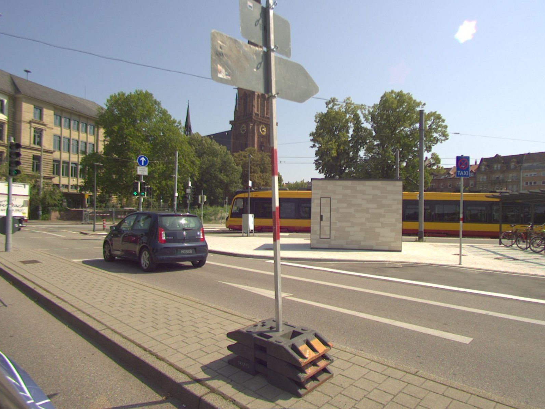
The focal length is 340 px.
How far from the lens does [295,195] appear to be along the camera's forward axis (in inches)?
1015

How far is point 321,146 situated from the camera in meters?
52.0

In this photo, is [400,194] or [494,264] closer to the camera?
[494,264]

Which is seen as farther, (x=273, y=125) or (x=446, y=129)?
(x=446, y=129)

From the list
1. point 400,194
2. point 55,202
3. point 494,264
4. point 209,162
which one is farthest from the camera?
point 209,162

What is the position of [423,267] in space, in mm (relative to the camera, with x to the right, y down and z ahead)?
(4432, 1803, 9804)

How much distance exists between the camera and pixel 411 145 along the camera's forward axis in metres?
49.2

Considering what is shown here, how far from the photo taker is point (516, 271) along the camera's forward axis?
29.9 ft

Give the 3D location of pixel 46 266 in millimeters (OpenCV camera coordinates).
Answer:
(-5548, 1482, 8575)

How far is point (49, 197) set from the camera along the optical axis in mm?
48451

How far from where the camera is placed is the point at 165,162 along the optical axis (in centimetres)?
6046

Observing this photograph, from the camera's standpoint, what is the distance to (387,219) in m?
13.5

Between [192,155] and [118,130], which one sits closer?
[118,130]

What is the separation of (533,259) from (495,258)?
1.24m

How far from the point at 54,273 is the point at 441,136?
180 feet

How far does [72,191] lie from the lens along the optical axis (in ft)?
216

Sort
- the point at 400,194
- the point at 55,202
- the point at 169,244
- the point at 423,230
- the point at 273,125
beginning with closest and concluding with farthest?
the point at 273,125 < the point at 169,244 < the point at 400,194 < the point at 423,230 < the point at 55,202

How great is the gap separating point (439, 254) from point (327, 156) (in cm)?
4368

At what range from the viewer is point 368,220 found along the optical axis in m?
13.7

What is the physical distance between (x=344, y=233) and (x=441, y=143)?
1744 inches

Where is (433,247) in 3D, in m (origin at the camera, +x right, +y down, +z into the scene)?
(7.90, 2.03, 16.33)

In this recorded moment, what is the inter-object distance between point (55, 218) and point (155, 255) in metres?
50.4

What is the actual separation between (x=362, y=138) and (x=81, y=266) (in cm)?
5426
